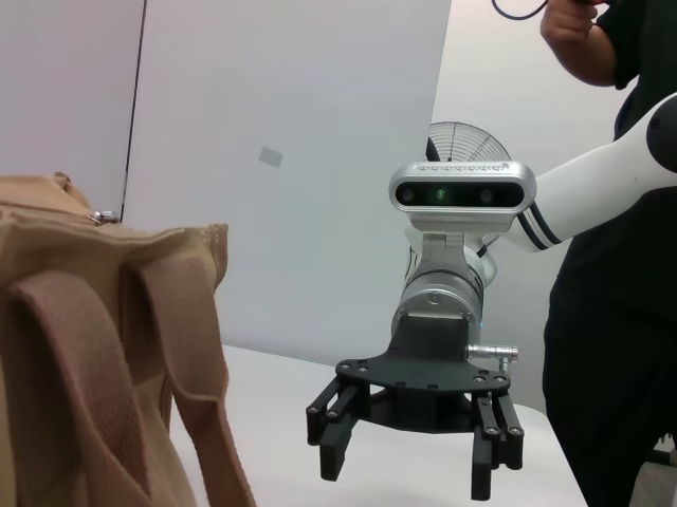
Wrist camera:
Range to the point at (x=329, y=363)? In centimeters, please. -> 92.0 centimeters
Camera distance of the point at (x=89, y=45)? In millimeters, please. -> 779 millimeters
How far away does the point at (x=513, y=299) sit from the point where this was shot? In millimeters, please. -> 2139 millimeters
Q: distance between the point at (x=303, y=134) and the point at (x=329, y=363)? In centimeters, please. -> 32.5 centimeters
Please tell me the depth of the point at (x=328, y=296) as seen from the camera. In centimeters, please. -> 90.4 centimeters
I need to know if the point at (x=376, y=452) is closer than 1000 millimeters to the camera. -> Yep
